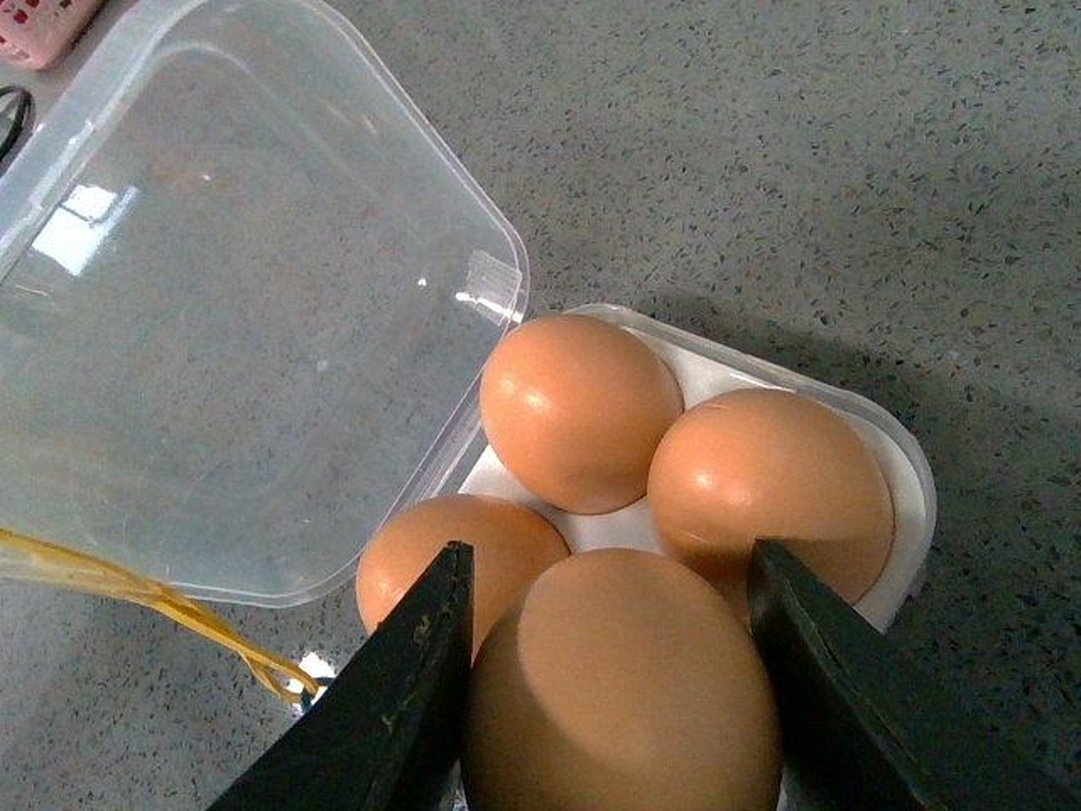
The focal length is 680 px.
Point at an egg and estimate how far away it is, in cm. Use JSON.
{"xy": [620, 696], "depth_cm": 7.4}
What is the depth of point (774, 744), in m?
0.08
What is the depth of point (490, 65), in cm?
32.1
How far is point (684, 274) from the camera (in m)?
0.20
